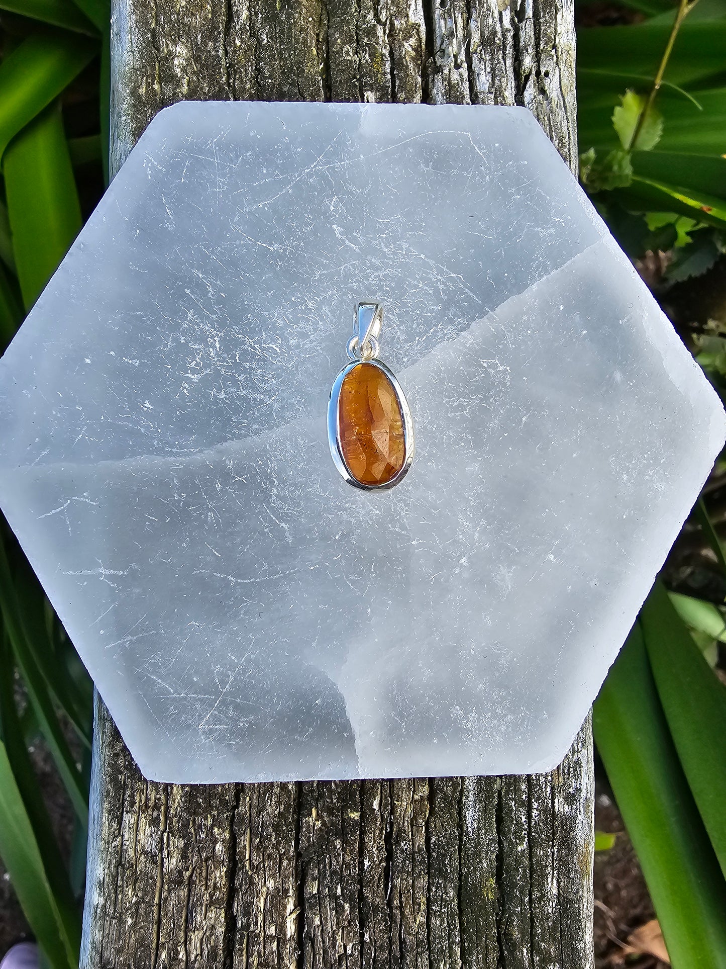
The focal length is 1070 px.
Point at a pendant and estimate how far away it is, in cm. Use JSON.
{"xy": [369, 411], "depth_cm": 16.7}
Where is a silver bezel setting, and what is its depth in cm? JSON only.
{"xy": [336, 426], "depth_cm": 16.8}
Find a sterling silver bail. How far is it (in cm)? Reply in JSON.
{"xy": [366, 331], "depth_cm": 17.2}
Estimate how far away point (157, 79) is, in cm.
18.3
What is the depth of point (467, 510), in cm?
17.7
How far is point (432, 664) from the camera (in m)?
0.177
